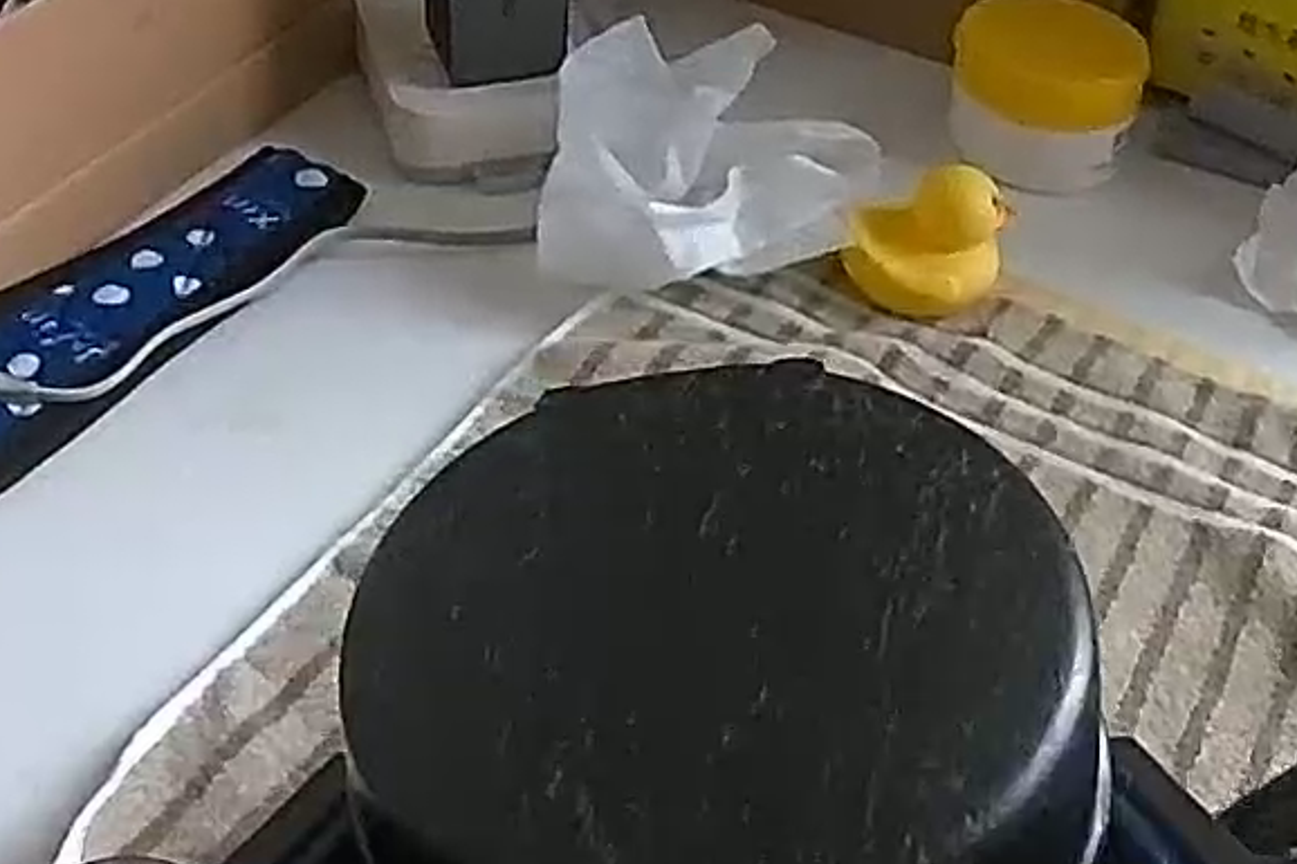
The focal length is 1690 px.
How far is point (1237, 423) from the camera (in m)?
0.475
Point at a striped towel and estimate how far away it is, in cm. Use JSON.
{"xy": [1282, 564], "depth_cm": 42.5}
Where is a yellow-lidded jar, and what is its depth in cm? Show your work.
Position in the image: (1044, 77)
Opposite edges: (953, 89), (1144, 97)
Size in pixels = sqrt((1144 - 953)^2 + (97 - 89)^2) = 191 px
Real size ≈ 6.5 cm
Depth = focal length * real size / size in pixels = 1690 * 6.5 / 191 = 57.5 cm
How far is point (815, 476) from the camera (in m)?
0.123
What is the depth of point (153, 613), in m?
0.399
